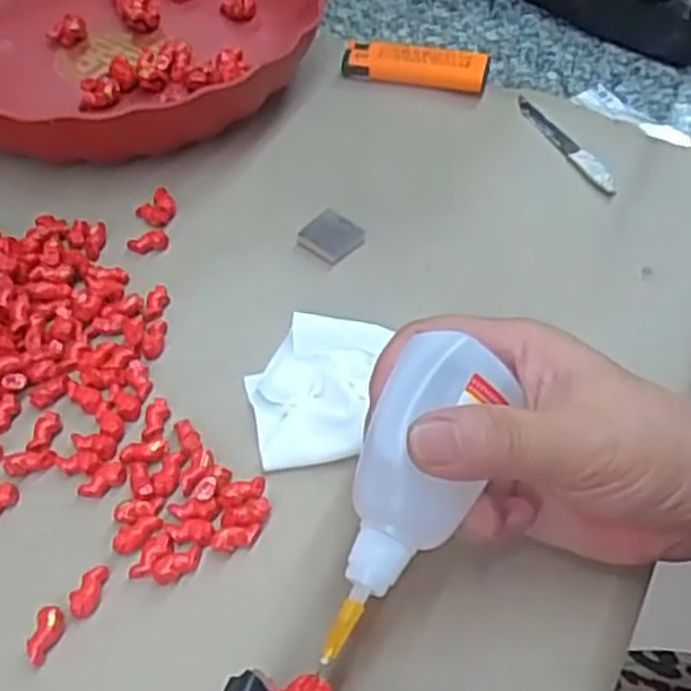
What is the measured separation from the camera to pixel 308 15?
1.540ft

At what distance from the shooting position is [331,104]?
454 millimetres

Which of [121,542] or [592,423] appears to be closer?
[592,423]

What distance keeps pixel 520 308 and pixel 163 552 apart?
0.19 metres

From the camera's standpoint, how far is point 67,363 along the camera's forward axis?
0.33 metres

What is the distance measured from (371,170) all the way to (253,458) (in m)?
0.18

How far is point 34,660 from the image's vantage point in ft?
0.85

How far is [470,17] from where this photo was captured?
518 mm

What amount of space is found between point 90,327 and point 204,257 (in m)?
0.07

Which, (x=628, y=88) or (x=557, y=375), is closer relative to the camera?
(x=557, y=375)

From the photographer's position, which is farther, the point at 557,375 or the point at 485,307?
the point at 485,307

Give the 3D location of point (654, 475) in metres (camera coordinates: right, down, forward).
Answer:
(0.089, 0.038, 0.239)

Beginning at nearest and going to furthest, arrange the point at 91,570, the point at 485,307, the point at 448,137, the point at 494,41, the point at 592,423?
the point at 592,423, the point at 91,570, the point at 485,307, the point at 448,137, the point at 494,41

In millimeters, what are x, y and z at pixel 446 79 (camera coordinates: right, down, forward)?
(55, -146, 456)

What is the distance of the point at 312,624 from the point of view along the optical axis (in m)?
0.27

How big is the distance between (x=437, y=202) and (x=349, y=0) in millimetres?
194

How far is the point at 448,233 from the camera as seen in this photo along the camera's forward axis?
0.39m

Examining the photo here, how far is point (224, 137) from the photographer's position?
42.7cm

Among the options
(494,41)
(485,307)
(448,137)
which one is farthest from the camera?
(494,41)

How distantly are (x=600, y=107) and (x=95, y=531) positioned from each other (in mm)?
343

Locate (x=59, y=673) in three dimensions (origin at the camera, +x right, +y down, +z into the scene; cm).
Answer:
(-9.3, 10.6, 25.7)

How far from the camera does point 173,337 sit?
13.76 inches

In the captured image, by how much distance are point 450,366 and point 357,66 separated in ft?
0.91
